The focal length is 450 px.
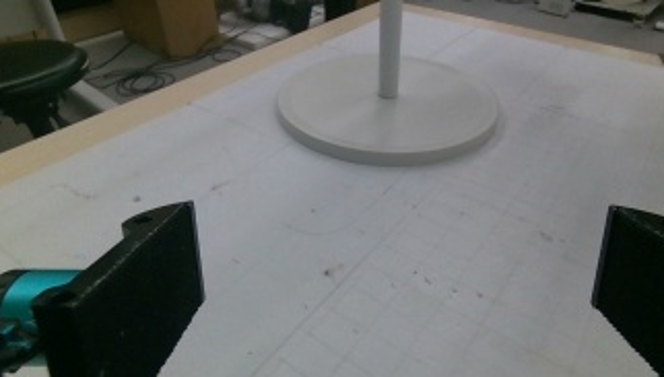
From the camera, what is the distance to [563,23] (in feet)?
9.18

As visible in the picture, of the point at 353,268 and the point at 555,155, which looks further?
the point at 555,155

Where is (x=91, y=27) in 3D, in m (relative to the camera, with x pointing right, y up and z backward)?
(-1.279, 0.858, -2.460)

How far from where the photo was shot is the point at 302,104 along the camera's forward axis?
420 millimetres

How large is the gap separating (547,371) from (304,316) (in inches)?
5.06

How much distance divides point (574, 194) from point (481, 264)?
113 mm

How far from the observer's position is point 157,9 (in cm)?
213.2

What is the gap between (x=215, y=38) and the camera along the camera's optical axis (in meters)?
2.40

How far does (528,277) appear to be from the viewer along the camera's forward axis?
0.870 ft

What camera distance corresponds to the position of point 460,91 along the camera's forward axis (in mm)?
441

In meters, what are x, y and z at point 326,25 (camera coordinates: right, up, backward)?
(-0.007, 0.230, -0.640)

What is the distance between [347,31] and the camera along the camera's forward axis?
619 millimetres

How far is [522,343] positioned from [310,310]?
0.12m

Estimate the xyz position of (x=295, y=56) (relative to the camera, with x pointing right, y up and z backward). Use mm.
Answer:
(-43, 159, -546)

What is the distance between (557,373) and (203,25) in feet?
7.94

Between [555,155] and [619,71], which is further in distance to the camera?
[619,71]

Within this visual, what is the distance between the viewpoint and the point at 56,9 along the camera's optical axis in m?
2.31

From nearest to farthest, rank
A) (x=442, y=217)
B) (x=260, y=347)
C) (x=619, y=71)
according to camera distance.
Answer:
(x=260, y=347) → (x=442, y=217) → (x=619, y=71)

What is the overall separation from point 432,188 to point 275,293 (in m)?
0.15

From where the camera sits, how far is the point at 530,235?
294 millimetres

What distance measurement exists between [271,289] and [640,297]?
0.21m

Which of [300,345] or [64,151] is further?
[64,151]

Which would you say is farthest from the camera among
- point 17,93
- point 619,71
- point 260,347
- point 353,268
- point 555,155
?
point 17,93
